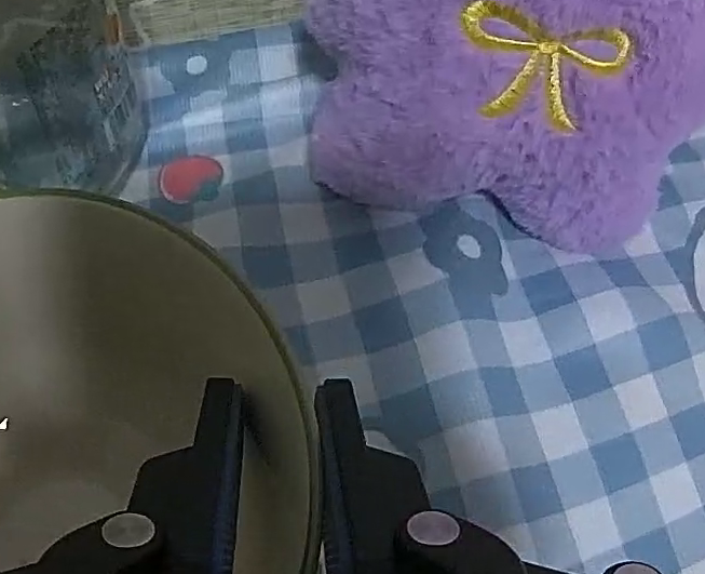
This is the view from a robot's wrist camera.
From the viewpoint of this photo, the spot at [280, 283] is 198 mm away.
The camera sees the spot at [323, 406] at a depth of 112 mm.
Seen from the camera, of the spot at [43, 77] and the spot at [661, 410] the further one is the spot at [661, 410].
